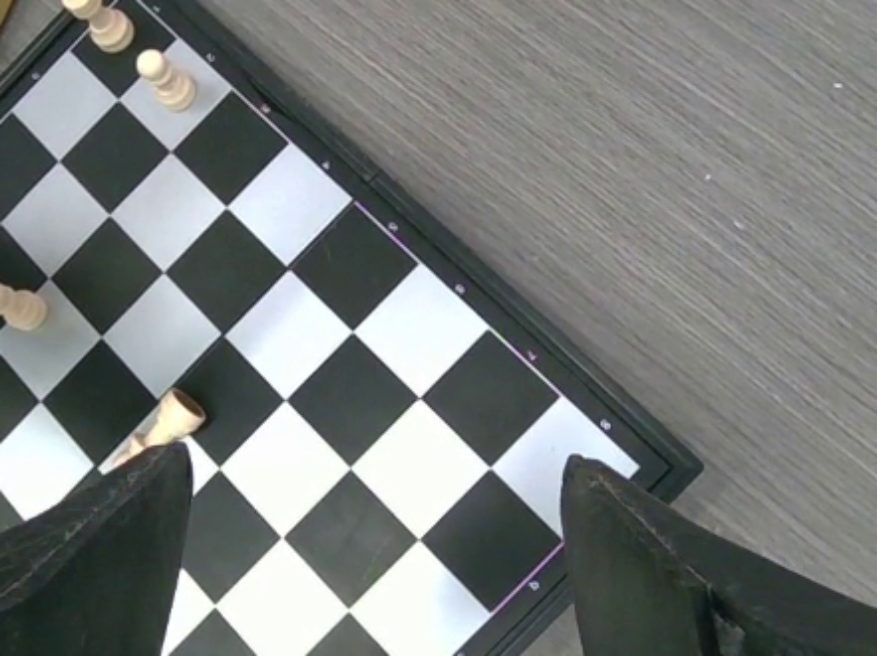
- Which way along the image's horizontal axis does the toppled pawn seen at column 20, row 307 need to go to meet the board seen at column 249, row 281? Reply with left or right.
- right
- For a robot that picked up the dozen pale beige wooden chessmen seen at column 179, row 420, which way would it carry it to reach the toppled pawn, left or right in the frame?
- left
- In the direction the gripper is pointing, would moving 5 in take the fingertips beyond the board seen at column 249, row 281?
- nope
